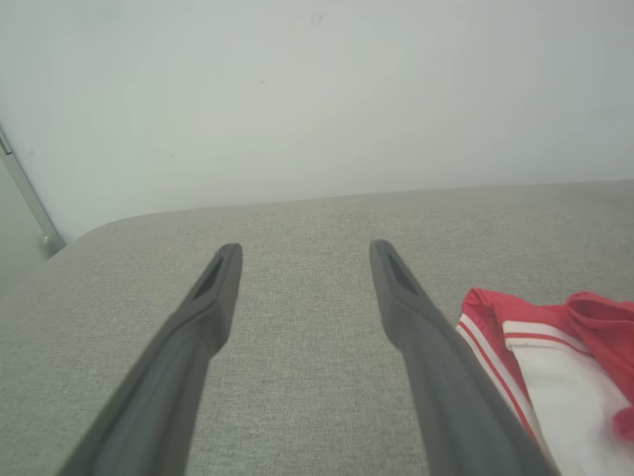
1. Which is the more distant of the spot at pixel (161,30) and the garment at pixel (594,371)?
The spot at pixel (161,30) lies farther out.
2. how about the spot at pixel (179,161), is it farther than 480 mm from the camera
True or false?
true
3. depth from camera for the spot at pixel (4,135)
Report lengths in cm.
Estimated at 65.4 cm.
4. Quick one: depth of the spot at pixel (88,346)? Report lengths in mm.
275 mm.
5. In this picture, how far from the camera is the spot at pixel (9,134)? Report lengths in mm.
659 mm.
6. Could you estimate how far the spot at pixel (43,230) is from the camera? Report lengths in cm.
Depth: 75.3 cm.
